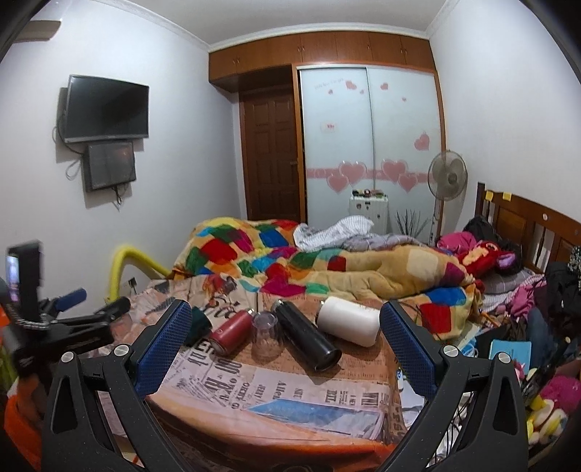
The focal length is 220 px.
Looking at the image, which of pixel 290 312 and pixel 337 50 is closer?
pixel 290 312

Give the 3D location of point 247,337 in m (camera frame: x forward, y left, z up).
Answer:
(0.484, 0.083, -0.227)

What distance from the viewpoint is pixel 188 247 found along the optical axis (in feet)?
3.48

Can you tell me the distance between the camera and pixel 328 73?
5.895 feet

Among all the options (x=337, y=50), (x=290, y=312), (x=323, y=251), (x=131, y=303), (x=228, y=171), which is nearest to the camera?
(x=290, y=312)

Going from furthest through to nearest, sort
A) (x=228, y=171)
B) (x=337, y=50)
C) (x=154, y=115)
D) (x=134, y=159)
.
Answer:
(x=228, y=171), (x=337, y=50), (x=154, y=115), (x=134, y=159)

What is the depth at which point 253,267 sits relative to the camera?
3.348 ft

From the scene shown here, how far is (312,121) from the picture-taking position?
6.668 ft

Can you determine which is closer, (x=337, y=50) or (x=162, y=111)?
(x=162, y=111)

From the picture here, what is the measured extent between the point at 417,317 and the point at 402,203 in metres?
1.77

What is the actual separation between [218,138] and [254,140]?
0.54m

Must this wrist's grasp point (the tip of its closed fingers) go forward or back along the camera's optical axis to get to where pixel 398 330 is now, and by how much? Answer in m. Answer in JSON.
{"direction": "back", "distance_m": 0.039}

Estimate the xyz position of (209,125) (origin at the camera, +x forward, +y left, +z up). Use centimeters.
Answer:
(222.4, 84.4, 130.3)

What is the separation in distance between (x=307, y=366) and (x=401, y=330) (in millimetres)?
374

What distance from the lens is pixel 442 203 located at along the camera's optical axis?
6.050 feet

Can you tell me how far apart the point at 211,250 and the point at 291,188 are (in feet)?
6.91

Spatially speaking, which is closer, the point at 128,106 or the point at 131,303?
the point at 131,303

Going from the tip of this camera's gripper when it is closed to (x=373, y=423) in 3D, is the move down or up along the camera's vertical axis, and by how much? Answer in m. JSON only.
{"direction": "down", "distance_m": 0.265}

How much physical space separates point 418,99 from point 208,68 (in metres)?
2.36

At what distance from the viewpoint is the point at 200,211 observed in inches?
88.22

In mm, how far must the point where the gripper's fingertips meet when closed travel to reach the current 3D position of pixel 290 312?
368

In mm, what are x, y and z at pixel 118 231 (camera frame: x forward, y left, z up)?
(1221, 1114, 57)

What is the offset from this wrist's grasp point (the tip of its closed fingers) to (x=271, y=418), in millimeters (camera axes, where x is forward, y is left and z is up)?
(163, 21, -266)

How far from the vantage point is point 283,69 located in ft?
6.31

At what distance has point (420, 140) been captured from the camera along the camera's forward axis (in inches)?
70.21

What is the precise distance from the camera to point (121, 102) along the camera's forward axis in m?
0.99

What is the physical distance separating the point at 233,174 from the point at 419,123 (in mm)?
2389
